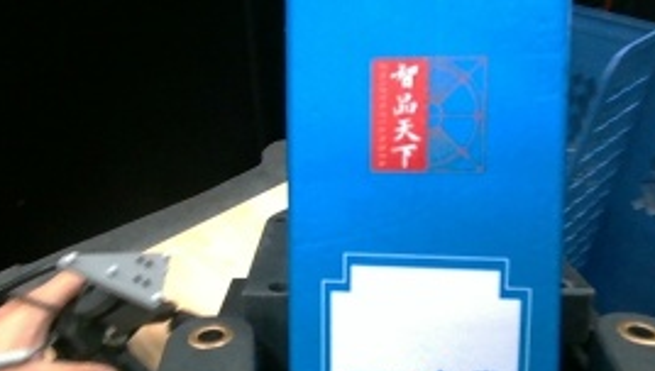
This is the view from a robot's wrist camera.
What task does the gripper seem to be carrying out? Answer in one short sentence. It seems to be picking up or handling a boxy item with Chinese writing on it.
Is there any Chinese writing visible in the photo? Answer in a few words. Yes, there is.
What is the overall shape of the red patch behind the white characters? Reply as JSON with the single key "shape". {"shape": "rectangle"}
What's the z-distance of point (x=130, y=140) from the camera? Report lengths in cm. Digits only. 145.0
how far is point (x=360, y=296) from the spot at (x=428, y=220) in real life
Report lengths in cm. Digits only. 1.3
